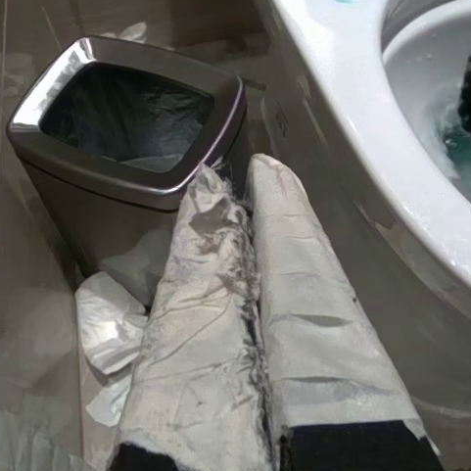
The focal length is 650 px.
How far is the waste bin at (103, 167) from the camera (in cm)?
72.3
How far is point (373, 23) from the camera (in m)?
0.506
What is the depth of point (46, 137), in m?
0.652
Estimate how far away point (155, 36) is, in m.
1.114
